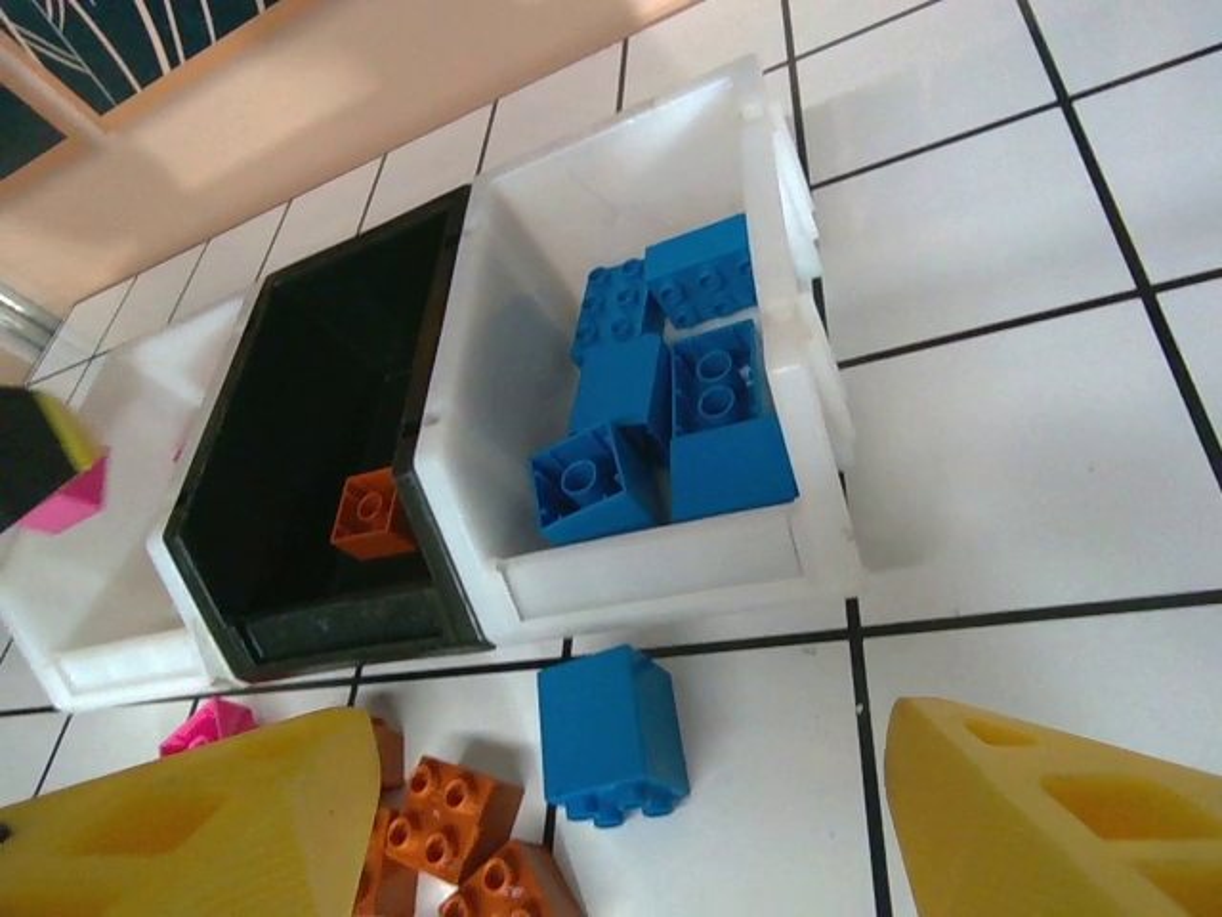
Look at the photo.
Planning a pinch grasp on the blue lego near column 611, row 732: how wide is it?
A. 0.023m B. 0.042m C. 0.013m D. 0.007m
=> B
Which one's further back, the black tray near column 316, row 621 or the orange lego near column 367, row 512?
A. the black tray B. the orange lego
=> B
